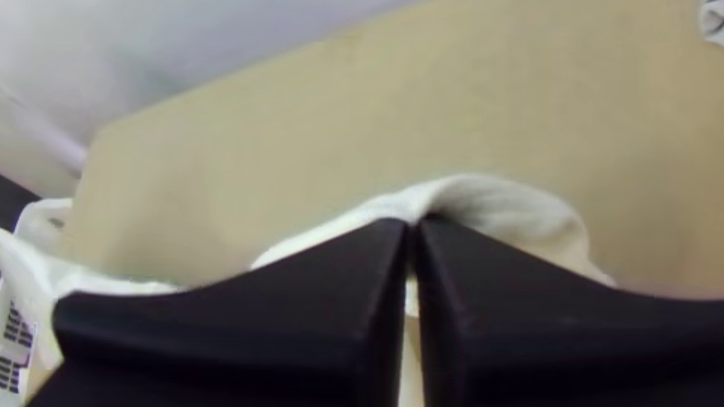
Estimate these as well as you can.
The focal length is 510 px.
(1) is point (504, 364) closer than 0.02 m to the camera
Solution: no
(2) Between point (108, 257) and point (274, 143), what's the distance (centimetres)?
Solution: About 32 cm apart.
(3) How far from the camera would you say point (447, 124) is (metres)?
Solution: The depth is 0.35 m.
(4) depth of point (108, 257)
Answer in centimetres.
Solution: I'd say 62 cm.
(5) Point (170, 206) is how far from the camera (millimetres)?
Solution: I'd say 553 mm.
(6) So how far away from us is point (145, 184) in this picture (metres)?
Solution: It's roughly 0.62 m from the lens.
